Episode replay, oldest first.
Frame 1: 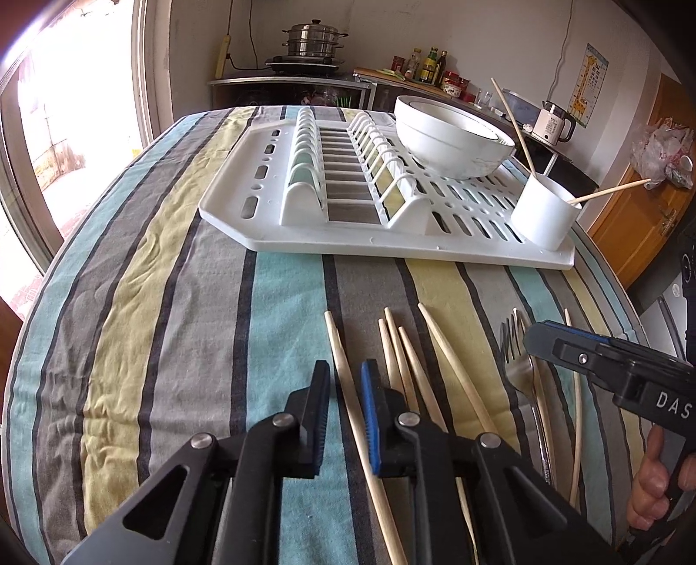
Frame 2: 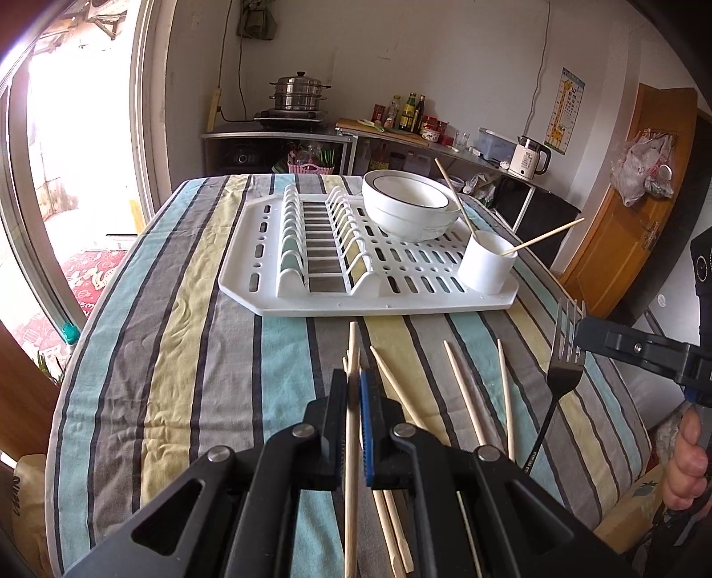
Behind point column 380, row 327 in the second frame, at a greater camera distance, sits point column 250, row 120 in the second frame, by 1.02 metres.
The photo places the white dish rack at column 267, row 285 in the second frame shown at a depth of 0.28 metres.
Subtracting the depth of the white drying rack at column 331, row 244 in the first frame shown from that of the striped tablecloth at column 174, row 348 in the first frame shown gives -0.04 metres.
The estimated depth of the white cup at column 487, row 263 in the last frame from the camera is 0.30 metres.
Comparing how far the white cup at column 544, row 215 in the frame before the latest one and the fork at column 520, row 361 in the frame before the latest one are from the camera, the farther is the white cup.
